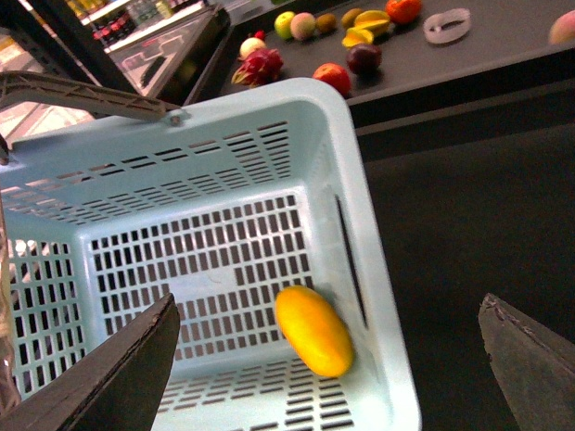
- Distance of the surface at (172, 183) relative to the surface at (489, 327), in cm? Just the number.
= 35.6
- the depth at the surface at (172, 183), in cm? Just the number.
= 39.7
- If you measured from the camera, would the surface at (341, 199) or the surface at (489, 327) be closer?
= surface at (489, 327)
- Is the surface at (334, 41) less than 60 cm away from where the picture was taken? Answer yes or no.
= No
- distance the surface at (334, 41) and the surface at (341, 199)
[cm] Just the number.
= 98.9
- is the surface at (148, 133) nearer to camera compared to the surface at (75, 251)
Answer yes or no.
= Yes
